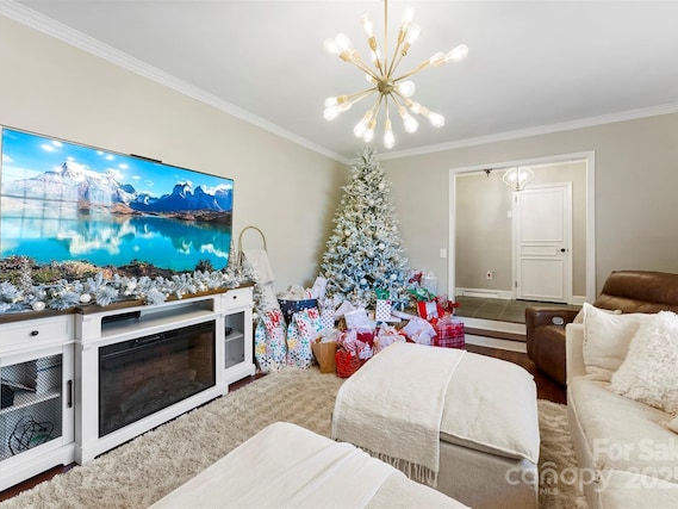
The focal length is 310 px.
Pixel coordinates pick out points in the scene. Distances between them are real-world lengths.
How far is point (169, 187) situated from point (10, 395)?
1.61 m

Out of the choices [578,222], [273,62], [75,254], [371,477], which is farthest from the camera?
[578,222]

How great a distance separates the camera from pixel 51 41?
6.55ft

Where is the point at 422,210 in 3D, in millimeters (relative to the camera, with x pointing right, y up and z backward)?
(1228, 652, -4565)

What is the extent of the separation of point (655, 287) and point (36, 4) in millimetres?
4930

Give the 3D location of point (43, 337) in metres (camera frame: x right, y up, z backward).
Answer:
(-1.62, -0.46, -1.66)

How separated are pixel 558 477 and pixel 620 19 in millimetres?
2784

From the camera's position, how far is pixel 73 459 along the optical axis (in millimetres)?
1767

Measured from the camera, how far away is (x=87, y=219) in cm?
202

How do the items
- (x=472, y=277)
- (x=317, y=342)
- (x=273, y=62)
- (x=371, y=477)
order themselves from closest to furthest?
(x=371, y=477), (x=273, y=62), (x=317, y=342), (x=472, y=277)

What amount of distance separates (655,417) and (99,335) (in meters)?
2.88

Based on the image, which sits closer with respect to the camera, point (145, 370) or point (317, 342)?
point (145, 370)

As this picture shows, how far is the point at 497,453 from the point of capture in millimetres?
1286

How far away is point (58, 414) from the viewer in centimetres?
174

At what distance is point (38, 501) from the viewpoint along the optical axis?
1.47 m

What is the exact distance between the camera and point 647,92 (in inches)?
115

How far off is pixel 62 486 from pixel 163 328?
0.92 metres

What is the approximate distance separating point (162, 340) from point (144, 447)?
0.66m

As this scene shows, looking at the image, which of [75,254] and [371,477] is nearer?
[371,477]

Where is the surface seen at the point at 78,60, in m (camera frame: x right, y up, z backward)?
(-1.82, 1.35, -2.11)

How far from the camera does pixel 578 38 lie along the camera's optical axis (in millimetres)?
2151

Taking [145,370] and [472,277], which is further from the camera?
[472,277]

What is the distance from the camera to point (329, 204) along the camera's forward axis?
4.77 metres
